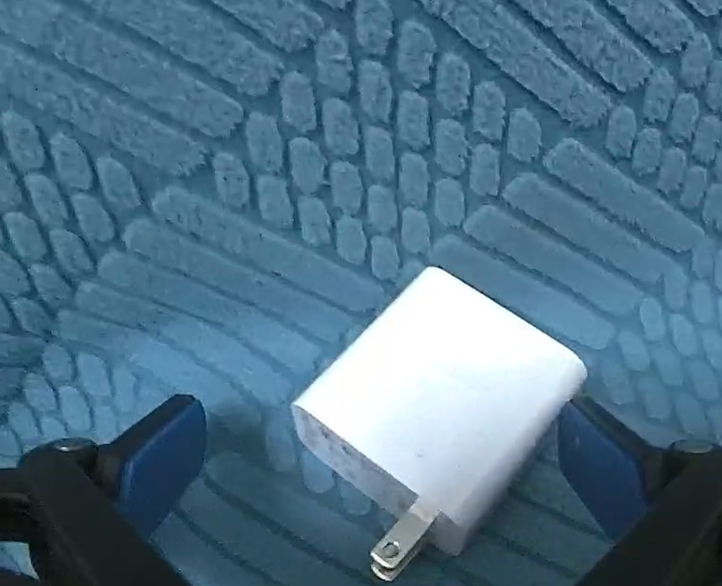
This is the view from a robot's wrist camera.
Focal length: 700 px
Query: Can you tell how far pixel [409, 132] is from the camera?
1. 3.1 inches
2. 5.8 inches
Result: 2
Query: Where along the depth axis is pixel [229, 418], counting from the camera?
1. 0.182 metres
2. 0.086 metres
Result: 1
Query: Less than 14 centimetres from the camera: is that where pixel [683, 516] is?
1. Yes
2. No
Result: 1
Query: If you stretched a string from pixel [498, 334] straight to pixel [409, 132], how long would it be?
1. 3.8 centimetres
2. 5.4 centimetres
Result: 2
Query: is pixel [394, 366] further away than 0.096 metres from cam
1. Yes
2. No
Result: 1
